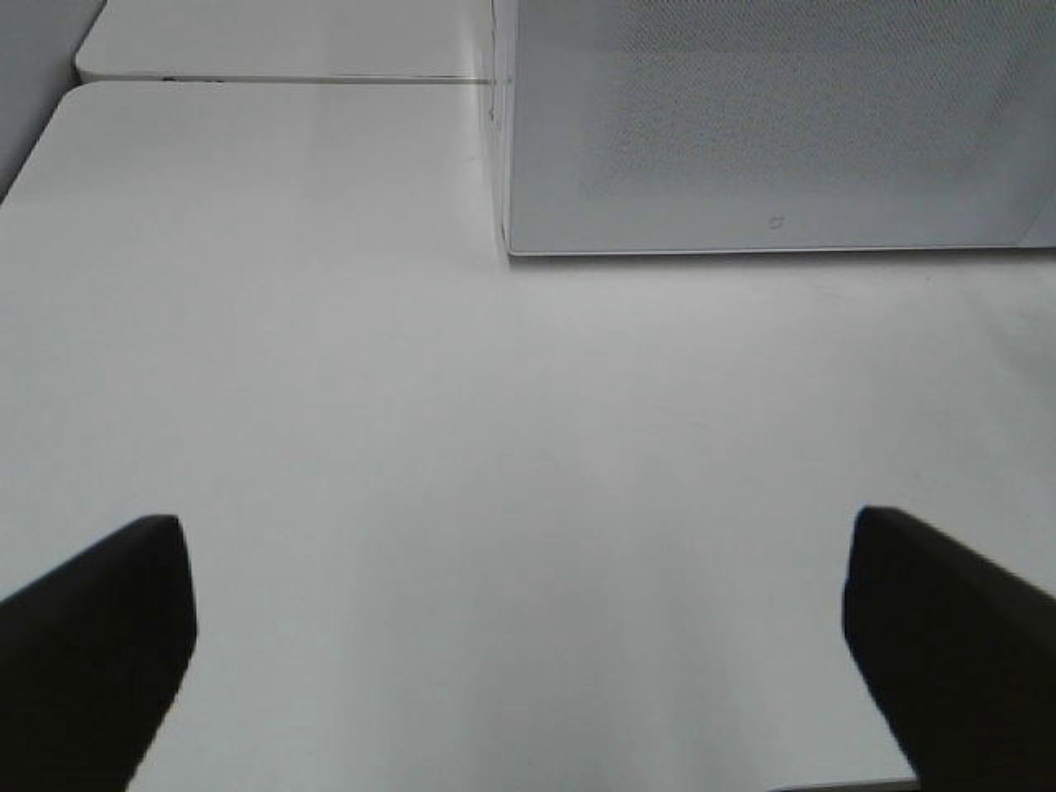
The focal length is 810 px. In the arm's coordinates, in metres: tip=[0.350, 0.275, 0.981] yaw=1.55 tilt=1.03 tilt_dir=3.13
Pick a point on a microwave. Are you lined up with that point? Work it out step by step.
Microwave: at (777, 131)
Going straight down, the gripper lands: below the picture
Offset right in the picture ≈ 0.148 m
Offset up in the picture ≈ 0.347 m
Picture right, in the arm's axes = (cos(yaw), sin(yaw)) = (cos(1.55), sin(1.55)) = (0.021, 1.000)
Picture up, in the arm's axes = (-sin(yaw), cos(yaw)) = (-1.000, 0.021)
Move = offset right × picture right + offset up × picture up = 0.148 × (0.021, 1.000) + 0.347 × (-1.000, 0.021) = (-0.344, 0.155) m
Target = tip + move = (0.350, 0.275) + (-0.344, 0.155) = (0.006, 0.430) m
Length of the move = √((-0.344)² + 0.155²) = 0.377 m
Lined up (within 0.02 m)? 0.377 ≥ 0.02, so no
